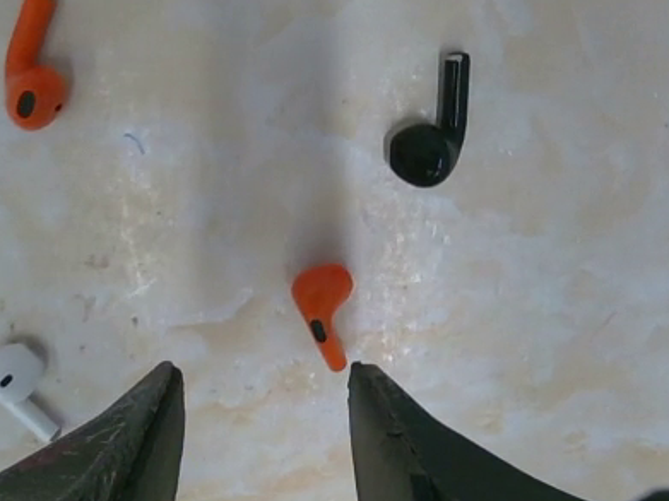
The lateral shift required before the jaws line up with the white earbud at (11, 371) is seven centimetres left.
The remaining forward travel before the fingers are even with the white earbud at (11, 371) is two centimetres.
In the gripper's forward direction, the gap from the tips to the black earbud at (426, 149) measures five centimetres.
The black earbud at (426, 149) lies to the gripper's right.
